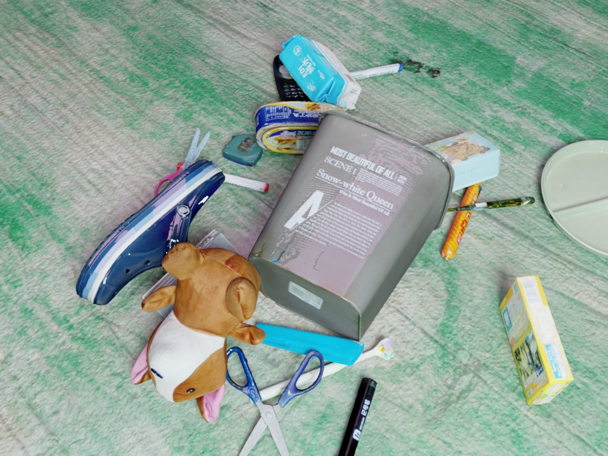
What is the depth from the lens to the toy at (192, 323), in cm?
65.9
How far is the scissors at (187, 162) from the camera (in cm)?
88.5
